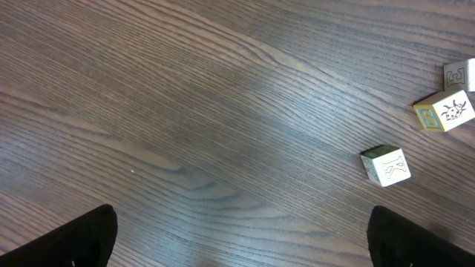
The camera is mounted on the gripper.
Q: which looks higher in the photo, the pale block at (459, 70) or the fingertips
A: the pale block at (459, 70)
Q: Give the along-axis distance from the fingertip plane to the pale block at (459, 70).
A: 0.165 metres
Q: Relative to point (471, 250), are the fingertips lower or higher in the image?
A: higher
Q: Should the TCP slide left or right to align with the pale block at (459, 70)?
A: right
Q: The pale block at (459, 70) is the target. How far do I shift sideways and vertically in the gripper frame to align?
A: 0.214 metres right / 0.025 metres up
